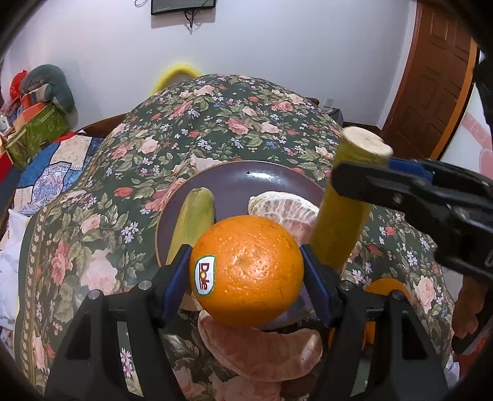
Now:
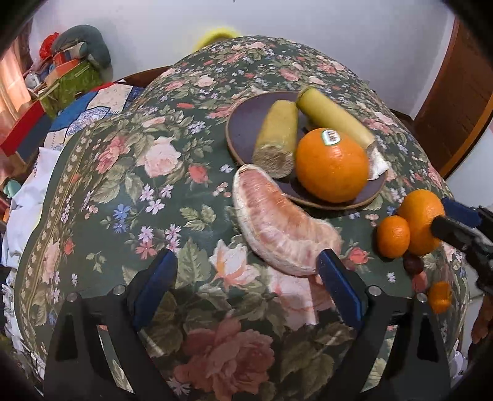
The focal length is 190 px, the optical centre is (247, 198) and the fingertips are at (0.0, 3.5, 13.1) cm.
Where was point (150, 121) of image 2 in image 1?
[88, 221]
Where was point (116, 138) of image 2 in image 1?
[61, 243]
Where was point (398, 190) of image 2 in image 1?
[362, 269]
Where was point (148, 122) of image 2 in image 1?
[86, 224]
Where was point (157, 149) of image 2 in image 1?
[95, 265]
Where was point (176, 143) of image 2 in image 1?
[111, 257]
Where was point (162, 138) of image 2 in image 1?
[98, 252]
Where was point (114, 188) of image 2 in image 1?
[69, 309]
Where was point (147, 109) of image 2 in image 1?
[88, 198]
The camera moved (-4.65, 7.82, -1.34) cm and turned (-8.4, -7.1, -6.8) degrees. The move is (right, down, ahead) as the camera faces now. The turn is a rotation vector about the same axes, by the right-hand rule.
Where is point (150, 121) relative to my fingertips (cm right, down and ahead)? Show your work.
In image 1: (88, 221)
Lens distortion: too large to triangulate
Depth ≈ 20.1 cm
Right of the camera ≈ -12.1 cm
Down from the camera ≈ -9.7 cm
Offset = (right, down, depth) - fingertips = (-12.1, -9.7, 20.1) - (0.0, 3.5, 13.1) = (-12.1, -13.2, 7.0) cm
Between the fingers? no
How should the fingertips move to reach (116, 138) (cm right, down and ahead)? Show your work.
In image 1: (61, 243)
Lens distortion: too large to triangulate
Depth ≈ 18.2 cm
Right of the camera ≈ -15.9 cm
Down from the camera ≈ -7.3 cm
Offset = (right, down, depth) - fingertips = (-15.9, -7.3, 18.2) - (0.0, 3.5, 13.1) = (-15.9, -10.8, 5.1) cm
Between the fingers? no
